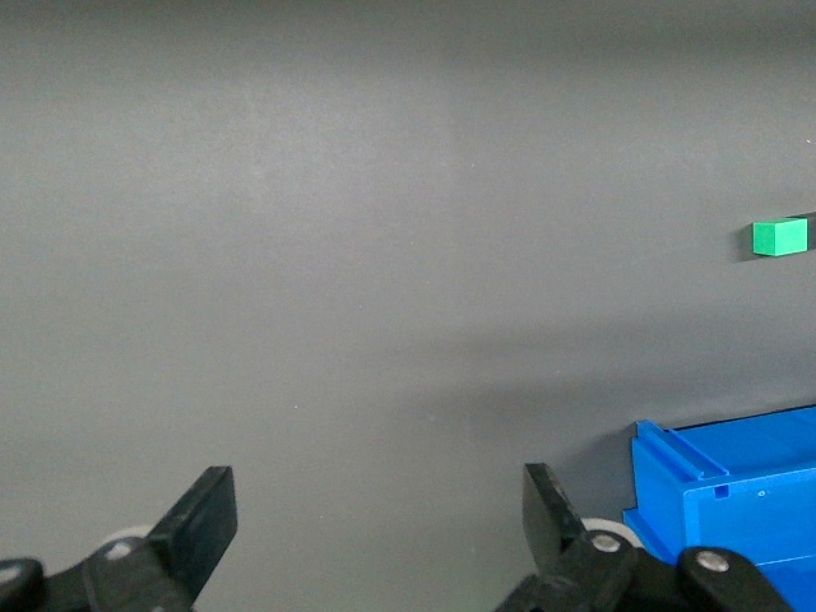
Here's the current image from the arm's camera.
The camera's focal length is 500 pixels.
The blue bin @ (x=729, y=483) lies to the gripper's right.
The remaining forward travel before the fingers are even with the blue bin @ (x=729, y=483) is 27.8 cm.
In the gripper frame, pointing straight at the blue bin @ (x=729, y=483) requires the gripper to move down.
